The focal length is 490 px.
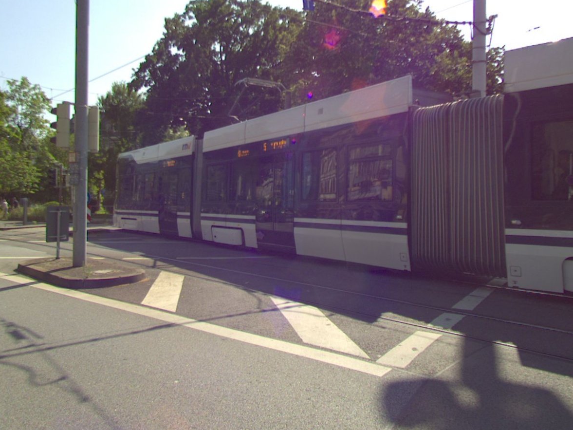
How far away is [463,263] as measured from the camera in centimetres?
793

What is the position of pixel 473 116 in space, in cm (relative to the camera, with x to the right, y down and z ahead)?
(293, -150, 765)

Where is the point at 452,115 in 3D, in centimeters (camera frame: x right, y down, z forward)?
(272, -159, 799)

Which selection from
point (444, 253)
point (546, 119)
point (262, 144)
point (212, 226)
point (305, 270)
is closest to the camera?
point (546, 119)

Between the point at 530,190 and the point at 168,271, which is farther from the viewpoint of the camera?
the point at 168,271

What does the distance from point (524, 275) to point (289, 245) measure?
5.51 m

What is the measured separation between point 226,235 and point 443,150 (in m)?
7.61

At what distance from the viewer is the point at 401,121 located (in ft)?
28.4

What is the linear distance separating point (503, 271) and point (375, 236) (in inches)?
95.7

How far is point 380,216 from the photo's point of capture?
912cm

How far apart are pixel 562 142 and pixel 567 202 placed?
0.77 m

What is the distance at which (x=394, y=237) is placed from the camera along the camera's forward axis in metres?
8.94

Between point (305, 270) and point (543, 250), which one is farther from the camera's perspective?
point (305, 270)

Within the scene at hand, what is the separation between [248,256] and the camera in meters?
13.7

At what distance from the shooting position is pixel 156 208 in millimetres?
22675

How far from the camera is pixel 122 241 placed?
1973 centimetres

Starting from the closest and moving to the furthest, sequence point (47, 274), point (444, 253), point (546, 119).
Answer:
point (546, 119) → point (444, 253) → point (47, 274)

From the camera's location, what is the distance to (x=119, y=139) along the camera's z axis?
66.3m

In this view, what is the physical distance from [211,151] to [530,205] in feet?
32.9

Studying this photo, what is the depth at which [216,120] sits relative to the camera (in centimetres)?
4013

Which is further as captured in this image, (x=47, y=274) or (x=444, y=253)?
(x=47, y=274)

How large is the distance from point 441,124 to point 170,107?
134 feet

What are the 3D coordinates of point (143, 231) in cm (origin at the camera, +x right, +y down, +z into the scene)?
(-587, 66, 1982)
